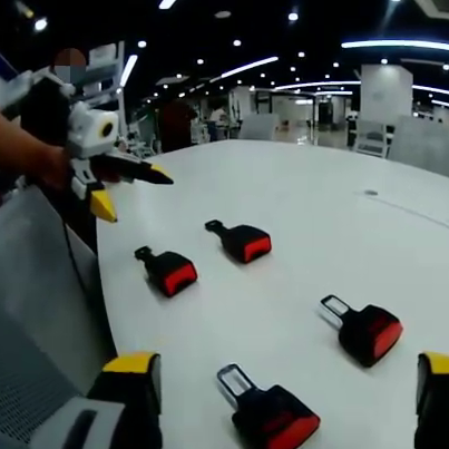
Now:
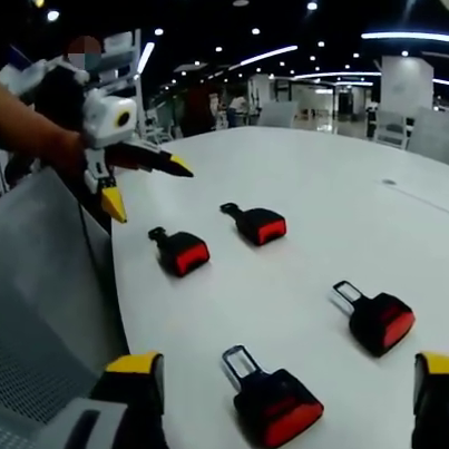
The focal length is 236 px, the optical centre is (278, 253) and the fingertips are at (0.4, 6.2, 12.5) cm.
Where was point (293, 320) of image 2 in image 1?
[283, 336]
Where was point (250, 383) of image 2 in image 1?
[246, 401]
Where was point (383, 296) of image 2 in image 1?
[371, 308]
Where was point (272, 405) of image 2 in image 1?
[270, 421]
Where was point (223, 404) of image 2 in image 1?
[221, 423]
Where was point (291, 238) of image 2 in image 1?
[276, 255]
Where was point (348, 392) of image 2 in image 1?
[341, 404]
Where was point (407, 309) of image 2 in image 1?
[394, 319]
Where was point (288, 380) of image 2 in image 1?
[283, 395]
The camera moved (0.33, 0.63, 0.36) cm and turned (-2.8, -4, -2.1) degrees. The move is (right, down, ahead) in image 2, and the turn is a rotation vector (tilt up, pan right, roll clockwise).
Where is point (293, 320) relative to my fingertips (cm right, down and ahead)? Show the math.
In image 1: (283, 336)
Lens distortion: small
Corrected for the turn = (283, 336) rotated by (2.8, 4, 2.1) degrees = (297, 324)
Parallax in x = 297 - 293 = 4 px, too small to triangulate
Depth by eye ~ 21.9 cm
Right of the camera ~ 1.4 cm
Down from the camera ~ 6.4 cm
Offset = (right, down, depth) - fingertips = (1.4, 6.4, 21.9) - (0.4, 6.2, 12.5) = (1.0, 0.2, 9.4) cm
If I closed now, would that point be between the fingertips? no
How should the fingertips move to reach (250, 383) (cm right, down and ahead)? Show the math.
In image 1: (246, 401)
Lens distortion: too large to triangulate
Depth by eye ~ 15.0 cm
Right of the camera ~ -2.0 cm
Down from the camera ~ 9.4 cm
Offset = (right, down, depth) - fingertips = (-2.0, 9.4, 15.0) - (0.4, 6.2, 12.5) = (-2.4, 3.2, 2.5) cm
If I closed now, would that point be between the fingertips? no
